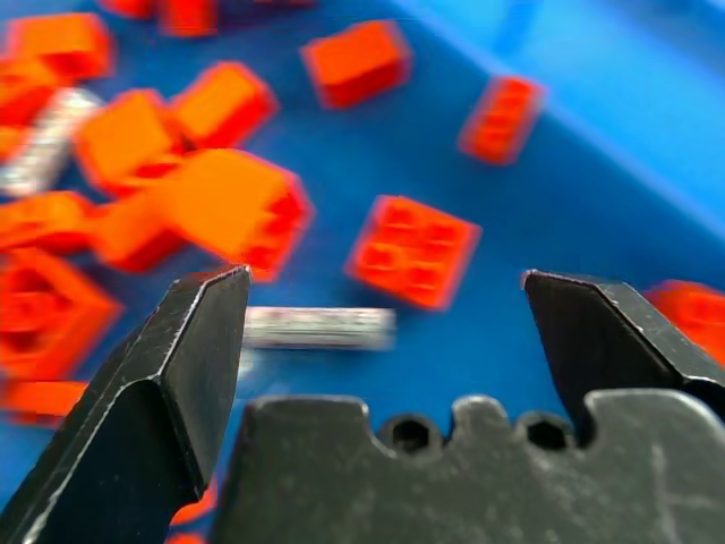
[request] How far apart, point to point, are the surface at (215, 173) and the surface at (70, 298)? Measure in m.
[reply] around 0.060 m
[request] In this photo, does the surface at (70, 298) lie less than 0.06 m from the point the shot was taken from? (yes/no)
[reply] no
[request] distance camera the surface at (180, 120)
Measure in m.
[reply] around 0.156 m
